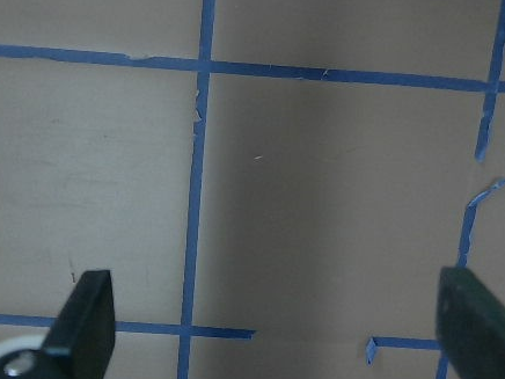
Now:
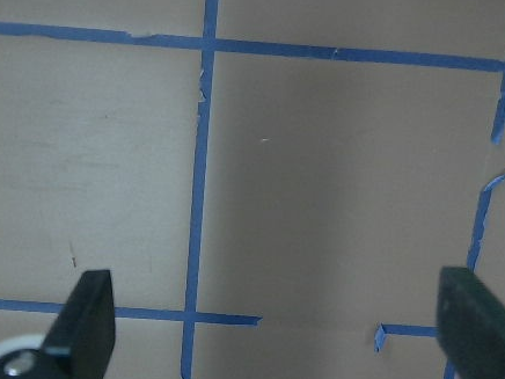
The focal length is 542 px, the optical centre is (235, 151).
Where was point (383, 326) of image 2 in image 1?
[374, 338]
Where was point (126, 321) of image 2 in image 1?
[124, 335]
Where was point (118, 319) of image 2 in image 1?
[116, 333]
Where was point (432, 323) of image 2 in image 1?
[425, 332]
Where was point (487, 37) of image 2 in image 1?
[469, 59]
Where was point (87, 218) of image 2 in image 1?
[86, 234]
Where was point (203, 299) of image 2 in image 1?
[198, 313]
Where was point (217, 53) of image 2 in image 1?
[212, 75]
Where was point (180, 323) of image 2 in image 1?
[176, 337]
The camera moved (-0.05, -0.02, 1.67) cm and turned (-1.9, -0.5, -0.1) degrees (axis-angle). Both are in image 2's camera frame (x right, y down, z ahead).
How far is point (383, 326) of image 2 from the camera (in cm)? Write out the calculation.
In image 1: (374, 338)
Lens distortion: small
With the camera's turn undone = (374, 338) rotated by (1.9, 0.5, 0.1) degrees = (377, 319)
Shift in y = 319 - 326 = -7 px, too small to triangulate
Estimated depth ≈ 47.7 cm
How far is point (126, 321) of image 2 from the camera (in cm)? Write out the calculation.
In image 1: (124, 335)
Lens distortion: small
With the camera's turn undone = (124, 335) rotated by (1.9, 0.5, 0.1) degrees = (130, 315)
Shift in y = 315 - 321 = -6 px, too small to triangulate
Estimated depth ≈ 47.4 cm
